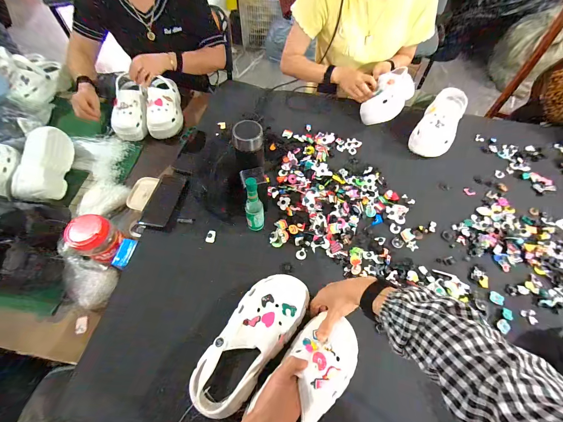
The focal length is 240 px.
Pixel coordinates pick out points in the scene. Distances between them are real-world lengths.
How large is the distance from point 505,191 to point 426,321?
2.088 feet

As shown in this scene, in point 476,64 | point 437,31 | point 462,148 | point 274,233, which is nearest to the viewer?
point 274,233

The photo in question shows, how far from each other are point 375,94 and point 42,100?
3.984 feet

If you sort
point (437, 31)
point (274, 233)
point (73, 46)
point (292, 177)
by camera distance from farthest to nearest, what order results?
point (437, 31) → point (73, 46) → point (292, 177) → point (274, 233)

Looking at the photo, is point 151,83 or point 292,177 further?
point 151,83

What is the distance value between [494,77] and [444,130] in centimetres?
169.6

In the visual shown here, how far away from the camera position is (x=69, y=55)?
0.839m

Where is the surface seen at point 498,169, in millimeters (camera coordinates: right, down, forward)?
(647, -124, 727)

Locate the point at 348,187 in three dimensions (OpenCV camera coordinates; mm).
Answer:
(183, -65, 671)

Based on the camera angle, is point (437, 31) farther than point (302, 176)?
Yes

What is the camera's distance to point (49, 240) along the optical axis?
29.44 inches

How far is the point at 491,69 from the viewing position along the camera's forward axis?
176.8 centimetres

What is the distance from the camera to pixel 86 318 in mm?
578

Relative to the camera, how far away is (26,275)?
72.2 cm

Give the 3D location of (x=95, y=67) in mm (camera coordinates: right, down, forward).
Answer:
(-699, -540, 917)

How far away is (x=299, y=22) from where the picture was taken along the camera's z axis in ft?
2.584

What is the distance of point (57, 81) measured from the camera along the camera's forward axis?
0.928m

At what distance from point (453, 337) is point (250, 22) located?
247.9 cm

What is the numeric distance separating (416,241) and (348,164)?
0.277m

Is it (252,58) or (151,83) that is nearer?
(151,83)

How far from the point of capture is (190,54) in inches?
35.54

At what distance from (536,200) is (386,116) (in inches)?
18.65

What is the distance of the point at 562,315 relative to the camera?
527 mm
